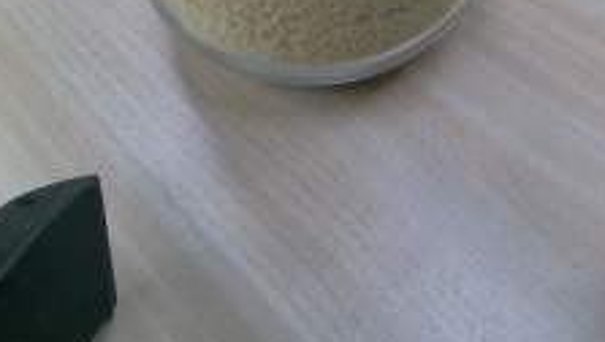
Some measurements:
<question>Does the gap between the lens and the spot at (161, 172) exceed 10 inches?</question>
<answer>No.</answer>
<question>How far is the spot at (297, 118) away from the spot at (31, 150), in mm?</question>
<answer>I'd say 53 millimetres.</answer>
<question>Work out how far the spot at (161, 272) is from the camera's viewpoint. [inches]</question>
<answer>Its depth is about 4.2 inches.</answer>
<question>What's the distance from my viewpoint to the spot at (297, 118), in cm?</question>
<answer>Close to 12.1 centimetres.</answer>
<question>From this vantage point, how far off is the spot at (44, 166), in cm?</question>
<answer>Roughly 11.9 centimetres from the viewpoint.</answer>
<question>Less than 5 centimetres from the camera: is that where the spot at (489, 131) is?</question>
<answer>No.</answer>
